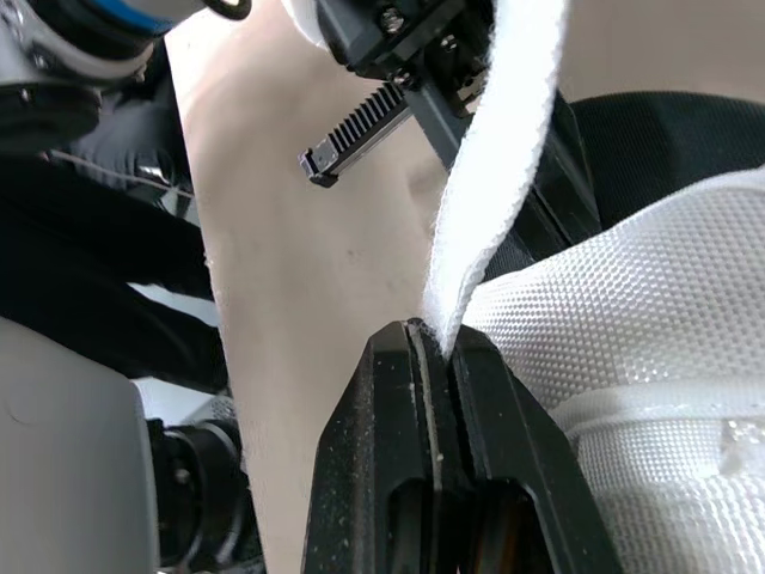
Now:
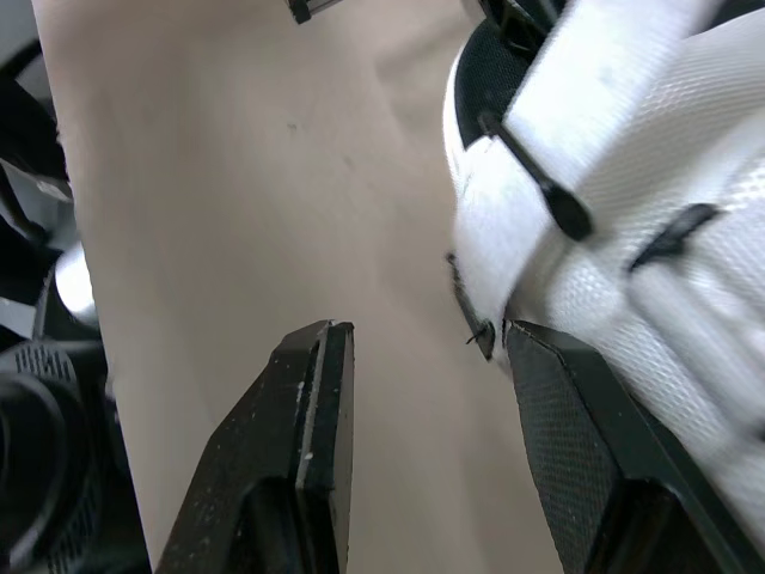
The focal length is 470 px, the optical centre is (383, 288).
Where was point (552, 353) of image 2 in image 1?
on the gripper
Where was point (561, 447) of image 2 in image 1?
on the gripper
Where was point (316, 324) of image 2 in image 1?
on the gripper
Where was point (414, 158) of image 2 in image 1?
hidden
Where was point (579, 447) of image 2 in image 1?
on the gripper
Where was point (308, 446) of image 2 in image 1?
on the gripper
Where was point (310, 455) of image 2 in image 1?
on the gripper
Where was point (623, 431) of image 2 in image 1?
on the gripper
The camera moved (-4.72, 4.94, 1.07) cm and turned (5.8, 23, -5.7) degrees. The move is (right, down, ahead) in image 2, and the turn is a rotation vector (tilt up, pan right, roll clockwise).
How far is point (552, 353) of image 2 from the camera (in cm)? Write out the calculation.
Same point in image 1: it moves with the camera, so can't triangulate
Depth by eye ≈ 7.7 cm
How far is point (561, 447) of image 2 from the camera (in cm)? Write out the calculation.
Same point in image 1: it moves with the camera, so can't triangulate
Depth by eye ≈ 7.2 cm
